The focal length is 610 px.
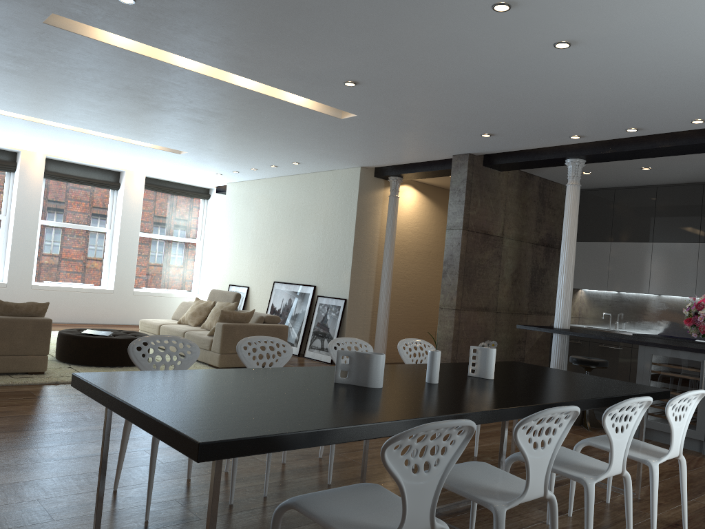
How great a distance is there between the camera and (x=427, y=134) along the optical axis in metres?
6.96

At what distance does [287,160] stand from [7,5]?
509cm

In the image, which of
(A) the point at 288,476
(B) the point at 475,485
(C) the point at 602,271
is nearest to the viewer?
(B) the point at 475,485

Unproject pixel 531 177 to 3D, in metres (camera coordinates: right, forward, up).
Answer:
(2.52, 8.60, 1.23)

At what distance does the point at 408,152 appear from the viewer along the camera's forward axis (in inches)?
314

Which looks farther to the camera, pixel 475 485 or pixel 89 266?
pixel 89 266

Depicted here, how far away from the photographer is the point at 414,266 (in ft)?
33.1

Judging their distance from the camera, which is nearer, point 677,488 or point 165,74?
point 677,488

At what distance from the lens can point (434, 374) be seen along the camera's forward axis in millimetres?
3335

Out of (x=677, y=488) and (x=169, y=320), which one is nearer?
(x=677, y=488)

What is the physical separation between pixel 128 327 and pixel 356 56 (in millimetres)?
8542

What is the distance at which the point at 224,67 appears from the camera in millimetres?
5296

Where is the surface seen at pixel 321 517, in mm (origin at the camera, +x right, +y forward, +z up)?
(-105, 2055, -852)

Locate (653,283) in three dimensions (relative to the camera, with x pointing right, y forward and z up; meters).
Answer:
(4.17, 8.46, -0.26)

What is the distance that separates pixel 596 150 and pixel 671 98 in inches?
66.0

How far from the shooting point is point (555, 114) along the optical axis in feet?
18.9

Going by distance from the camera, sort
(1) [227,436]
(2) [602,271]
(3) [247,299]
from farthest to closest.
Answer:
1. (3) [247,299]
2. (2) [602,271]
3. (1) [227,436]

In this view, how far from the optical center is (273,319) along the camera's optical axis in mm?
8258

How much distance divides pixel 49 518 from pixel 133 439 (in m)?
1.42

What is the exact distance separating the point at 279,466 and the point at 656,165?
5969 millimetres

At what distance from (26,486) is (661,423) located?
5275 mm

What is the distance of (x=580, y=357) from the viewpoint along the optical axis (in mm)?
6187

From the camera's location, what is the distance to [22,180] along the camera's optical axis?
35.1 feet
